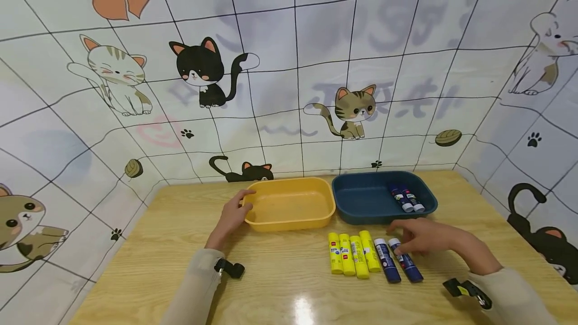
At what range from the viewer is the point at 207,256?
0.45 meters

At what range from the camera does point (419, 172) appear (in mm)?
718

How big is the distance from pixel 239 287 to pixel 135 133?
20.39 inches

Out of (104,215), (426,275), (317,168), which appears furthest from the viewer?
(317,168)

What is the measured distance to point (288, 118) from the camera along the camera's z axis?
585mm

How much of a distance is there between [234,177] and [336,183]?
0.34 metres

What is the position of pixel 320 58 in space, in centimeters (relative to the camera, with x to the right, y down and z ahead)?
(7.8, -25.8, 47.6)

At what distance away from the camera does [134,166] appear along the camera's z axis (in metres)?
0.62

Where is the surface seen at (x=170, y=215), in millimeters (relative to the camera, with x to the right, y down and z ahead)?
(-346, 173, 644)

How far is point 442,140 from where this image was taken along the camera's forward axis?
615 millimetres

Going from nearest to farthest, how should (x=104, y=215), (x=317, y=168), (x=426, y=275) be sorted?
(x=426, y=275) < (x=104, y=215) < (x=317, y=168)

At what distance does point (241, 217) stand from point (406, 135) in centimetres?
52.1

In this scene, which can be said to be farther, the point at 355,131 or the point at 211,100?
the point at 355,131

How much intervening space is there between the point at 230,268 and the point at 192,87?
1.544 ft

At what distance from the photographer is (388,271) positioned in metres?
0.44

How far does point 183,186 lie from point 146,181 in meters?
0.11

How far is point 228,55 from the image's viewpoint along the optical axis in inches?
18.54

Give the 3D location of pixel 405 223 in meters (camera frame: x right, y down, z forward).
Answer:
(0.261, 0.145, 0.467)

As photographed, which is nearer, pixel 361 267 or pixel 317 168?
pixel 361 267

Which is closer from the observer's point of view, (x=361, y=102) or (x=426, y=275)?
(x=426, y=275)

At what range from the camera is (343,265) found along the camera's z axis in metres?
0.46

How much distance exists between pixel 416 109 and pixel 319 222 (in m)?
0.42

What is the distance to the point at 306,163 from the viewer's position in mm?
694
